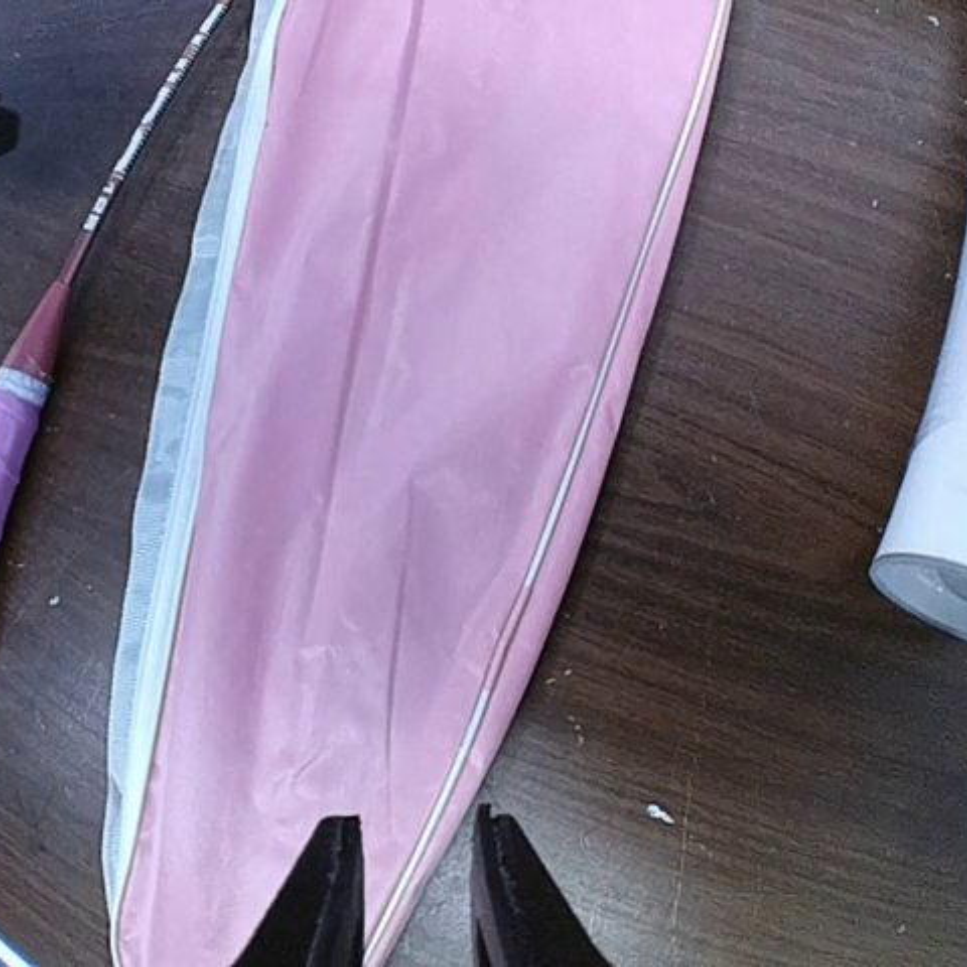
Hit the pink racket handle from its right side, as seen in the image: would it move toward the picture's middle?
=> no
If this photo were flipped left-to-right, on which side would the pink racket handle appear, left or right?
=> right
